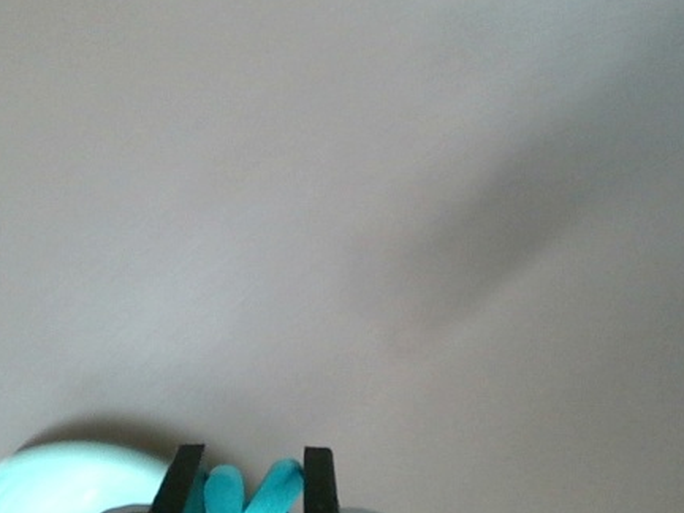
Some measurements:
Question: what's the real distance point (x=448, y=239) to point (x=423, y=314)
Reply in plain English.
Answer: About 3.8cm.

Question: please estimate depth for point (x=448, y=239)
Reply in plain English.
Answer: Around 29.5cm.

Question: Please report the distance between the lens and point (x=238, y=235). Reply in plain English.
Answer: Maybe 30.2cm.

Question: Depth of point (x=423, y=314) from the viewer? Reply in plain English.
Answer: I'd say 30.1cm.

